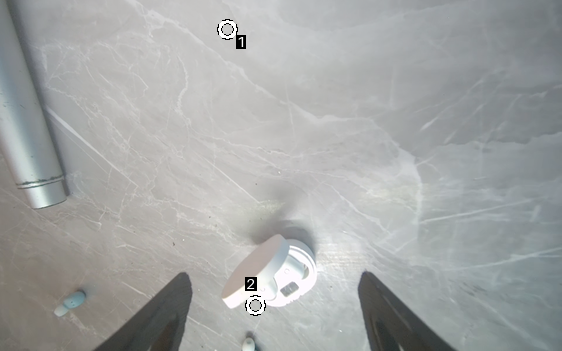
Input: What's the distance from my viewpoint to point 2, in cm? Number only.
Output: 18.7
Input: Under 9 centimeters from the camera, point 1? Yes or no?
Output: No.
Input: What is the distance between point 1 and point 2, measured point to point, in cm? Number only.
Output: 22.2
